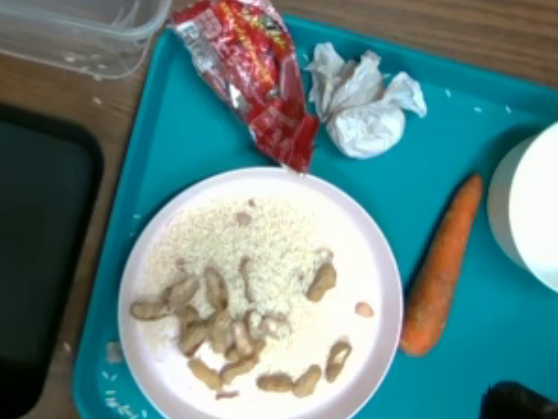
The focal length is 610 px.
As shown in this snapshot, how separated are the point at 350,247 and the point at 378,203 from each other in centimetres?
3.8

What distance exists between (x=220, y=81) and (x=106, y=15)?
0.090m

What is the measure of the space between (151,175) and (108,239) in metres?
0.051

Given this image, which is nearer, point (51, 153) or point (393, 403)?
point (51, 153)

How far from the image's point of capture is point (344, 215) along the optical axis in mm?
413

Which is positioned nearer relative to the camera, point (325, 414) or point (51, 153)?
point (51, 153)

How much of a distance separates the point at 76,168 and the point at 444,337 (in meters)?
0.280

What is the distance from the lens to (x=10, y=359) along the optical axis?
0.384m

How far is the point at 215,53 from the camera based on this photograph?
1.256 feet

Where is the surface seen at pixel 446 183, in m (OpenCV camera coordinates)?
(0.114, -0.019, 0.444)

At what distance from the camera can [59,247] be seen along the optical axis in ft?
1.273

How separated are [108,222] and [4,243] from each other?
0.069 meters

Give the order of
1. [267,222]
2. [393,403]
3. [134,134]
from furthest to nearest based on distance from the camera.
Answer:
[393,403]
[267,222]
[134,134]

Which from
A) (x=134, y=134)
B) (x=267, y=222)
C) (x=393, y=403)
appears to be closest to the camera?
(x=134, y=134)

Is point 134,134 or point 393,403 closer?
point 134,134

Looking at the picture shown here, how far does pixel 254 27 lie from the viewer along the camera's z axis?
0.385m

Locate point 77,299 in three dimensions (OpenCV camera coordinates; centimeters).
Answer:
(-13.3, 6.0, 39.1)

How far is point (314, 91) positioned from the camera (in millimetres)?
405

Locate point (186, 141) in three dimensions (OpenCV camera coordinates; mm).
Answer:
(-62, -45, 403)

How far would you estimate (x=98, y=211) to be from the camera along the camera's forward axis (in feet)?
1.284

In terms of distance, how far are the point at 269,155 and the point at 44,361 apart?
0.657 feet

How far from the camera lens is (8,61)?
37.7cm

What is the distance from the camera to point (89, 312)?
383 mm
